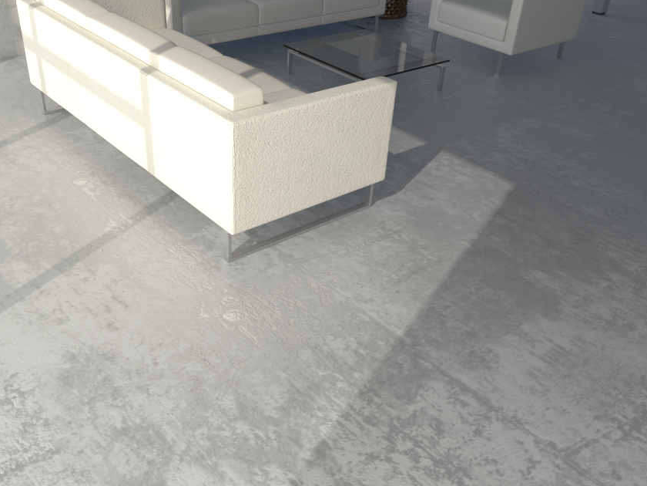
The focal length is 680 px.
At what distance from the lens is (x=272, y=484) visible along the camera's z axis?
1.77 meters

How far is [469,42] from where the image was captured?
5393 mm

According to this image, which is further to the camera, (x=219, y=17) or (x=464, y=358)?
(x=219, y=17)

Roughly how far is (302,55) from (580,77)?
199cm

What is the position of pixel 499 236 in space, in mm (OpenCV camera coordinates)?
(751, -27, 2928)

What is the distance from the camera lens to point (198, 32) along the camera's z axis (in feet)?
14.2

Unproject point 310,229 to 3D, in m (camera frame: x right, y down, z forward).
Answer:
(-0.05, -0.06, 2.86)

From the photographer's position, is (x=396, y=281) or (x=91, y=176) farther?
(x=91, y=176)

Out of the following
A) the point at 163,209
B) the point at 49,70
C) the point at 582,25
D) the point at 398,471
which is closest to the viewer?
the point at 398,471

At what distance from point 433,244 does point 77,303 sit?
4.63 feet

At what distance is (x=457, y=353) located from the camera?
2.27 metres

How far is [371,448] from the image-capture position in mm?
1898

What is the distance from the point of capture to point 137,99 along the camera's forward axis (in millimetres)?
2739

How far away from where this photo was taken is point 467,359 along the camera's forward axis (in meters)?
2.25

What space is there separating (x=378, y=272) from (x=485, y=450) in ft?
2.91

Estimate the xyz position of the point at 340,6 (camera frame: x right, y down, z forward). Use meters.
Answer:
(0.12, -1.71, 5.00)

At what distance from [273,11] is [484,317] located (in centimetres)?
298

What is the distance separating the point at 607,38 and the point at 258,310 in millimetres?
4674

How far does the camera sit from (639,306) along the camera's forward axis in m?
2.56

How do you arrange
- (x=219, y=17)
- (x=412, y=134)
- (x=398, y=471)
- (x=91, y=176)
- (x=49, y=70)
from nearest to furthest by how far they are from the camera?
(x=398, y=471), (x=91, y=176), (x=49, y=70), (x=412, y=134), (x=219, y=17)

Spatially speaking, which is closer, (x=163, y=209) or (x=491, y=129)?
(x=163, y=209)

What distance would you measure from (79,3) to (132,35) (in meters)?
0.56

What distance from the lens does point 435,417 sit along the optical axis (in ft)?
6.61
